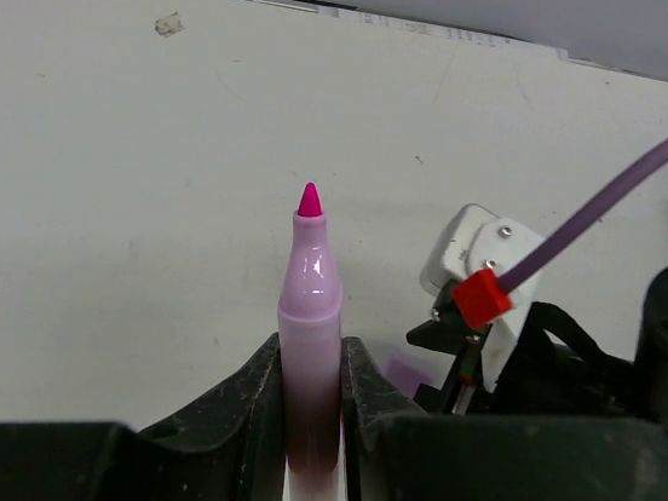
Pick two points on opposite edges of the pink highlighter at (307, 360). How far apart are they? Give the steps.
Real span ≈ 1.4 cm
Edge pixels: (281, 360), (339, 361)
Span in pixels = sqrt((339 - 281)^2 + (361 - 360)^2) = 58 px
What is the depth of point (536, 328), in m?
0.252
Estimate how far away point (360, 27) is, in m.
0.501
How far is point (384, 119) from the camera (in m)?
0.467
